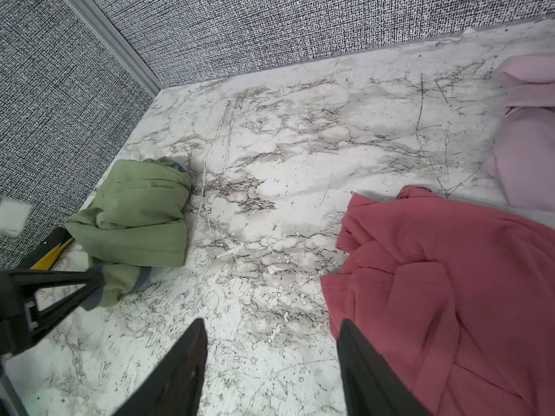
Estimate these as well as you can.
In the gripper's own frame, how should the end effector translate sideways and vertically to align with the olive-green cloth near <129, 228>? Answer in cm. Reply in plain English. It's 20.5 cm to the left and 9.9 cm down in the gripper's frame.
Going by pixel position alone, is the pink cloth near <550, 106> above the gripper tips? Yes.
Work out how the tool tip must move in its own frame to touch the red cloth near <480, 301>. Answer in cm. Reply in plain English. The hand-frame displacement from the fingertips to the red cloth near <480, 301> is 16.0 cm to the right, 5.7 cm down and 6.3 cm forward.
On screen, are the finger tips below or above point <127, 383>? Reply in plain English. The finger tips appear above point <127, 383> in the picture.
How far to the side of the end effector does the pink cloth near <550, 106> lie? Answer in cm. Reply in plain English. That's 25.1 cm to the right.
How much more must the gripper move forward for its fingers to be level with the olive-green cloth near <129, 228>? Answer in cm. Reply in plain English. Approx. 22.3 cm.
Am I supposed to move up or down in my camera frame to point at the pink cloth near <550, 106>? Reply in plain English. Up, toward the pink cloth near <550, 106>.
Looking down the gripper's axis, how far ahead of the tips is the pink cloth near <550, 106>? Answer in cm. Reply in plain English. The pink cloth near <550, 106>: 15.8 cm.
